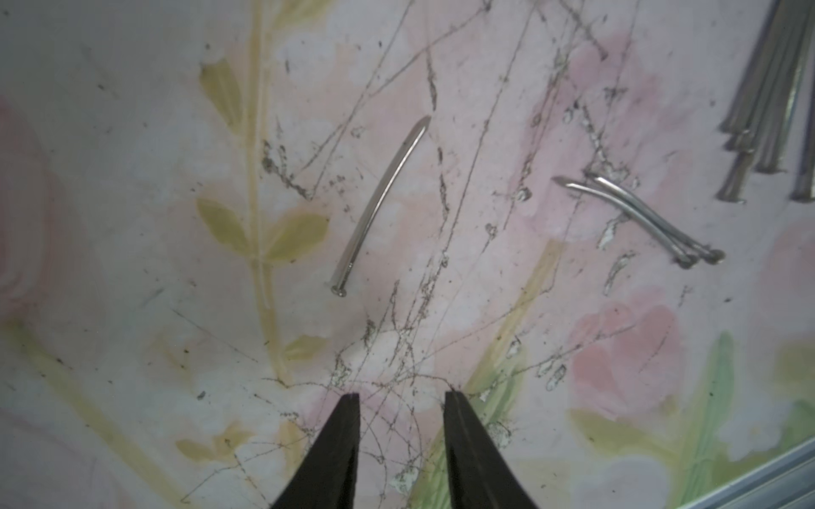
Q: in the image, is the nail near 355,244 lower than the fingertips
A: no
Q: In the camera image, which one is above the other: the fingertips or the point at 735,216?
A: the point at 735,216
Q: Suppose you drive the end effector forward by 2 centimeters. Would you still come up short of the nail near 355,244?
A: yes
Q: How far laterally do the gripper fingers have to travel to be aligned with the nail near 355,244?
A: left 0.8 inches
